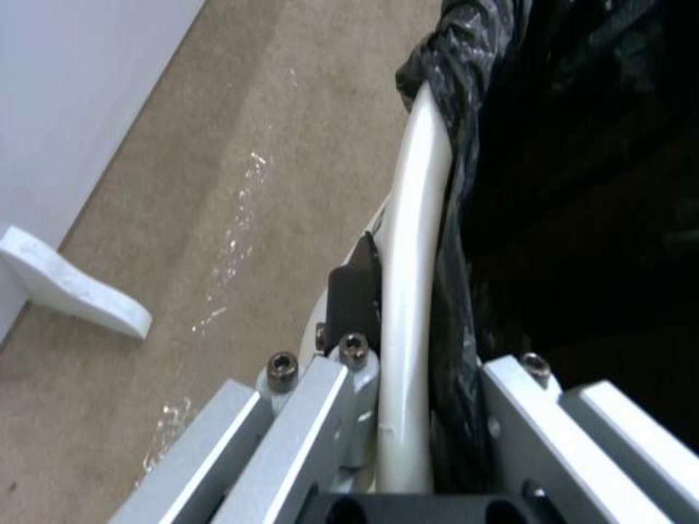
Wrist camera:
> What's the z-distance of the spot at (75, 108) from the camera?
43.7 centimeters
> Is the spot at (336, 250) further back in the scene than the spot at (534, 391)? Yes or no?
yes
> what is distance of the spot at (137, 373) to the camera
45.7 centimeters
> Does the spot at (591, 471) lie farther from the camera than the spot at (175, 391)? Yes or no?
no
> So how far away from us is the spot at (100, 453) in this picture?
41.4 centimeters
